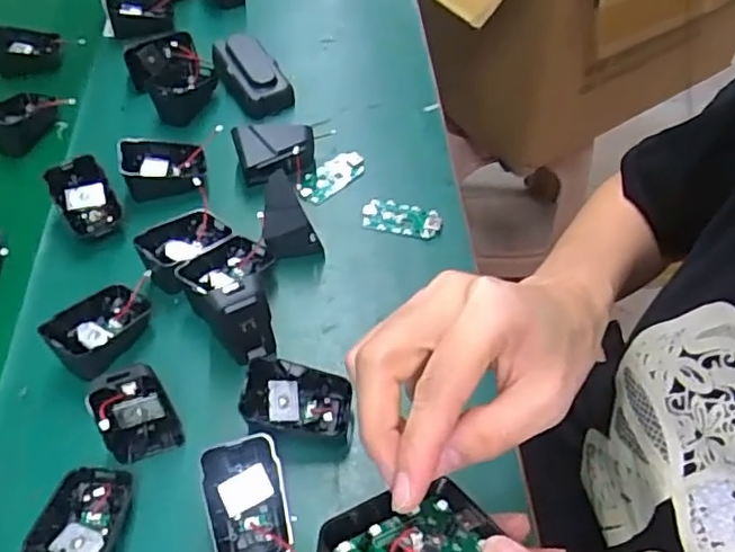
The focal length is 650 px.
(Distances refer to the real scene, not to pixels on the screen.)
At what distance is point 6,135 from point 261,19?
0.298 metres

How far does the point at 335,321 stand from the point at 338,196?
0.126m

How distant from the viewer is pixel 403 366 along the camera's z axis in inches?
9.49

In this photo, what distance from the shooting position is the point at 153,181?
1.763 feet

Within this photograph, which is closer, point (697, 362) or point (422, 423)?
point (422, 423)

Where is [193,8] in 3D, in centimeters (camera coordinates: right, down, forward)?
(-19.4, -29.7, 72.0)

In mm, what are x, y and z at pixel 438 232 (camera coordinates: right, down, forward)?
(57, -35, 526)

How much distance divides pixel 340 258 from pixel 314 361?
0.311 ft

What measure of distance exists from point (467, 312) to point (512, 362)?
0.028 meters

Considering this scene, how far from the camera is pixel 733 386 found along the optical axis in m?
0.271

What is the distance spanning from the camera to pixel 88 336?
17.93 inches

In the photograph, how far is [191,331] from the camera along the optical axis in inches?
18.71

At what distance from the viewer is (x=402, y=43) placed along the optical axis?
26.85 inches

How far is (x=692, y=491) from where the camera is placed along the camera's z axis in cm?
27.8

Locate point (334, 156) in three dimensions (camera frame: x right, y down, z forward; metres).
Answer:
(-0.029, -0.108, 0.586)

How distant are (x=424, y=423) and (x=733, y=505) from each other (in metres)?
0.143

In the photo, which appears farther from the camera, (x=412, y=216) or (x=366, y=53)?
(x=366, y=53)

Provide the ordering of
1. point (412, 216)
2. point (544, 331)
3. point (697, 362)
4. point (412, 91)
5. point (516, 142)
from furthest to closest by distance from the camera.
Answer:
point (516, 142) > point (412, 91) > point (412, 216) > point (697, 362) > point (544, 331)

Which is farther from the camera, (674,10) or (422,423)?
(674,10)

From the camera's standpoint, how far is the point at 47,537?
1.207ft

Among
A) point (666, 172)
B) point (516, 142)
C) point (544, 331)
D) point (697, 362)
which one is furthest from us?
point (516, 142)

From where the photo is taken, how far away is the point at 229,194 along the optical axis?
555 millimetres

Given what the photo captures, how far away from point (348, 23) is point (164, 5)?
20.1 cm
